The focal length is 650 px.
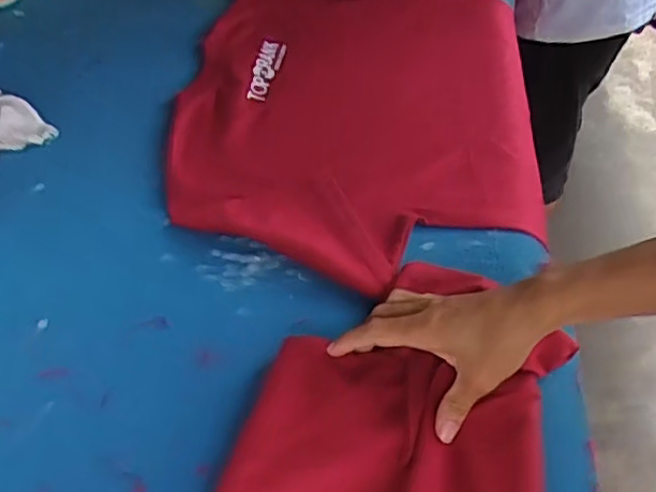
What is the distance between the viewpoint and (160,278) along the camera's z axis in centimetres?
59.1

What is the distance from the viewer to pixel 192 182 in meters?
0.67

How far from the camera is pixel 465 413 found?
17.90 inches

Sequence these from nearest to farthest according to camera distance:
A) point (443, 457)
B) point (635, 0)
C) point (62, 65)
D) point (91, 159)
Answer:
point (443, 457) < point (91, 159) < point (62, 65) < point (635, 0)

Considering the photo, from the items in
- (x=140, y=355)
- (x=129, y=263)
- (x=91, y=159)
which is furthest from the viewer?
(x=91, y=159)

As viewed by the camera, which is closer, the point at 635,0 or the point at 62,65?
the point at 62,65

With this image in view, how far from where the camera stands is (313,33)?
87.3cm

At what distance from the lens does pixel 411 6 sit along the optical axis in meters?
0.87

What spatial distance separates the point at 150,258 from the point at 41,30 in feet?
1.47

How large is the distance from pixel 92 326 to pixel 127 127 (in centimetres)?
27.9

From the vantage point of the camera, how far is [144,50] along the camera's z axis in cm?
85.1

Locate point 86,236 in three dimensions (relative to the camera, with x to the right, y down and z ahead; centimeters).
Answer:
(-22.3, -0.6, 63.2)

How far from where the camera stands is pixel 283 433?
45.4 centimetres

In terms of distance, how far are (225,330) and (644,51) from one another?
2.22m

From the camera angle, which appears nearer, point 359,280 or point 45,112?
point 359,280

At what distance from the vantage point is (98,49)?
0.85m

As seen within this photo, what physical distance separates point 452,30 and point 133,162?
445 mm

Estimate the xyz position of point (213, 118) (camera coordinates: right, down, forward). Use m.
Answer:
(-0.119, -0.132, 0.731)

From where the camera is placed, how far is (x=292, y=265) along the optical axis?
59.3 centimetres

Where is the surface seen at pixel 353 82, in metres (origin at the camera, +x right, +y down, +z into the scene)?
(0.033, -0.188, 0.792)

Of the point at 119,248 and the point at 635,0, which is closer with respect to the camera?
the point at 119,248

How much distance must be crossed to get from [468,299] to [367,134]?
1.101ft

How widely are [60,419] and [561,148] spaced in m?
1.11
